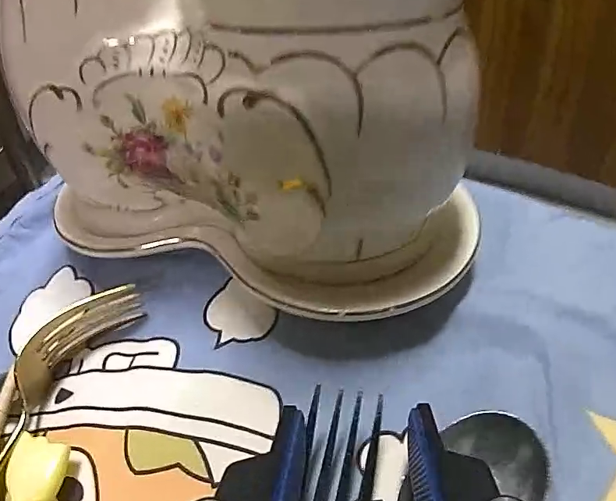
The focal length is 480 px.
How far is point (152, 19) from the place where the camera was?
125mm

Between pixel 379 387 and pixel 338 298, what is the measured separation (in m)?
0.032

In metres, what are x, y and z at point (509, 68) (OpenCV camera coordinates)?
(0.390, -0.375, 0.851)

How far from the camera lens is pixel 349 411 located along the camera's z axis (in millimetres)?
146

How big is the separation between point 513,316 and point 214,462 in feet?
0.373

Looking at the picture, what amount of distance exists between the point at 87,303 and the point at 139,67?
0.295 feet

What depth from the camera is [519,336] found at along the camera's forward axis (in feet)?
0.506

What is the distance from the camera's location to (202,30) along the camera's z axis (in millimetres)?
112

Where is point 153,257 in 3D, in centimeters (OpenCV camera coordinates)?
(-6.6, 0.2, 19.7)

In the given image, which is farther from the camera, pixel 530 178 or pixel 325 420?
pixel 530 178

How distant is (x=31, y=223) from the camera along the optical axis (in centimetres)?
22.4

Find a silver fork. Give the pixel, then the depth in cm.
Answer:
(334,495), 12.6 cm

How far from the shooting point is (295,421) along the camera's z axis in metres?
0.109

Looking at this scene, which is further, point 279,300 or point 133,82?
point 279,300

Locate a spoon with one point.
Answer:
(496, 456)

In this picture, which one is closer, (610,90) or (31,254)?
(31,254)

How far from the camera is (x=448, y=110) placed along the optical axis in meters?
0.118

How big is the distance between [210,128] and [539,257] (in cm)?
13.6

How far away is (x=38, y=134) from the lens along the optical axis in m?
0.148

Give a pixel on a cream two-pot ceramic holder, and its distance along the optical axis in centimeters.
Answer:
[235,107], 11.3 centimeters
